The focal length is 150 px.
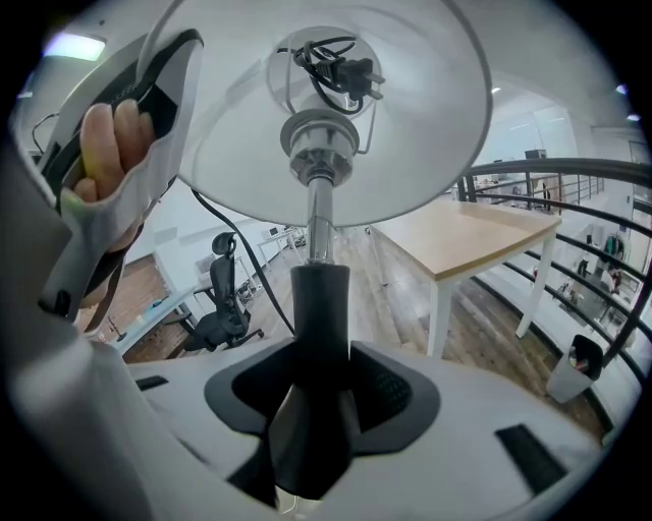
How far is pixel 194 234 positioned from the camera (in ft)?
7.02

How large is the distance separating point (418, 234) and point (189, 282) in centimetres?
289.3

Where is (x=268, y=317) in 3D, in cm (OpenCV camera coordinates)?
(-71.9, 72.9, 177.0)

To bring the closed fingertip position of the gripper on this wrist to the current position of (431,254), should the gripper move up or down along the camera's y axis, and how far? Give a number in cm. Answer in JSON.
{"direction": "up", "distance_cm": 6.7}

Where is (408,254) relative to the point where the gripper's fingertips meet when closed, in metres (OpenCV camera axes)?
(0.303, -0.069, 0.415)

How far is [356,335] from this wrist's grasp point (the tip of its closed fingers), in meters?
1.21

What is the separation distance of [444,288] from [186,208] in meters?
3.34

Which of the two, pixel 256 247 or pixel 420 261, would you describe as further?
pixel 256 247

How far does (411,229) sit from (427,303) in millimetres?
813

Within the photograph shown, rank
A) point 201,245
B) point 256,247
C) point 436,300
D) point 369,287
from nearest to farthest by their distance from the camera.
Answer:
point 436,300
point 369,287
point 201,245
point 256,247

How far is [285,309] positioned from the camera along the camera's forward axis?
1833 millimetres

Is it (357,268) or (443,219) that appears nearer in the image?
(443,219)

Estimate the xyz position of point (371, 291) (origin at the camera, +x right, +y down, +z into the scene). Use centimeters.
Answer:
(48.8, 35.3, 162.1)

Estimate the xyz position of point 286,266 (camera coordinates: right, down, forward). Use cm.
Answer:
(-95.0, 16.4, 360.2)

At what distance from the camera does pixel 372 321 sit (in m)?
1.23

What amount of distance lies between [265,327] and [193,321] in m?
1.34

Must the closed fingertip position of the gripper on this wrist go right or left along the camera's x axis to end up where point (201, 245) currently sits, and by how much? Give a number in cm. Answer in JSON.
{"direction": "left", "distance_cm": 219.1}

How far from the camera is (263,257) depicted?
3.69 m

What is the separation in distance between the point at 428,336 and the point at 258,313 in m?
1.95

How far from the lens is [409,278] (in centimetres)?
158.9

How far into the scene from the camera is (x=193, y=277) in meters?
2.01

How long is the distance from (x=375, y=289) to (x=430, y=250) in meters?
1.22

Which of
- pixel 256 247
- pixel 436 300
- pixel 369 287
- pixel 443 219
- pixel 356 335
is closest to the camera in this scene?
pixel 436 300

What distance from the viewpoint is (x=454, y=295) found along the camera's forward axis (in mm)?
1087

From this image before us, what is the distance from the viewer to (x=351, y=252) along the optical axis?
9.661 feet

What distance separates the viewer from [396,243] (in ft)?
2.05

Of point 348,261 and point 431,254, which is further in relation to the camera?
point 348,261
